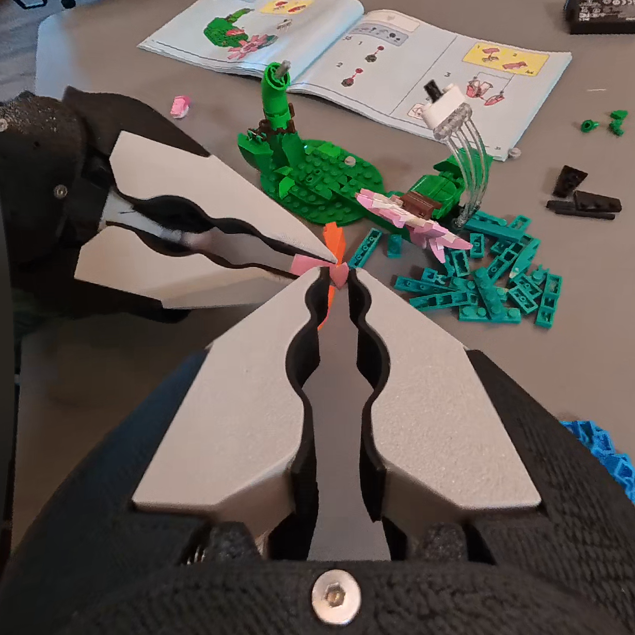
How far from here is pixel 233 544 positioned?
0.197 ft

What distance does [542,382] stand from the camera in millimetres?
203

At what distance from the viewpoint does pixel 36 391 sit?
0.255m

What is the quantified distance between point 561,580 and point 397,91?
1.144 ft

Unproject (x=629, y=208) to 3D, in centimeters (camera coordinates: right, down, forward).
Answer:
(19.0, -6.7, 24.1)

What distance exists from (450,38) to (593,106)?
0.137 meters

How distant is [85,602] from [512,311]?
215mm

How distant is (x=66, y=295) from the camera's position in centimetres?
17.5

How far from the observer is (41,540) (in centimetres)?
6.3

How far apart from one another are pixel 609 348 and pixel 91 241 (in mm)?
247

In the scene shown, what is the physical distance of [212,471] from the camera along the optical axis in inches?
2.80

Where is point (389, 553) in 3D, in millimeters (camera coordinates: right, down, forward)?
(32, 102, 182)

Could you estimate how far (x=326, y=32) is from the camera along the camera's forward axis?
0.368 m

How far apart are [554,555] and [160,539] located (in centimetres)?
5.6

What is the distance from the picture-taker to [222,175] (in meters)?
0.163

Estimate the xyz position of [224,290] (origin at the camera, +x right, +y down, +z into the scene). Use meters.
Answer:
(-0.036, -0.011, 0.162)

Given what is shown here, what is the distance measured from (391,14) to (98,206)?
33.2 cm

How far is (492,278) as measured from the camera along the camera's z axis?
232 mm
